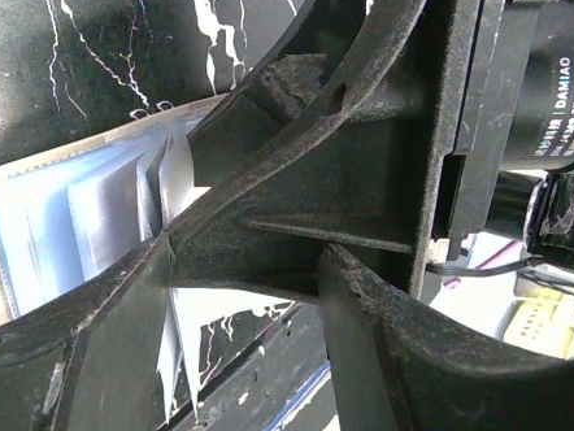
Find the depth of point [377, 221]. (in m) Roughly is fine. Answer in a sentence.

The estimated depth of point [377, 221] from the camera is 0.14 metres.

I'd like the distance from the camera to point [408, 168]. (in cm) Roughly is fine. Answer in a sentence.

Looking through the camera, point [408, 168] is about 13 centimetres away.

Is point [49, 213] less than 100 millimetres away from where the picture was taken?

no

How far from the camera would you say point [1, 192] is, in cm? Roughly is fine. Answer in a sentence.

The depth of point [1, 192] is 15 centimetres.

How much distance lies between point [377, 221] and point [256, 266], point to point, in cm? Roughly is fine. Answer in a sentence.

The distance of point [377, 221] from point [256, 266] is about 4 centimetres.

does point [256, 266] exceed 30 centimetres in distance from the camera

no

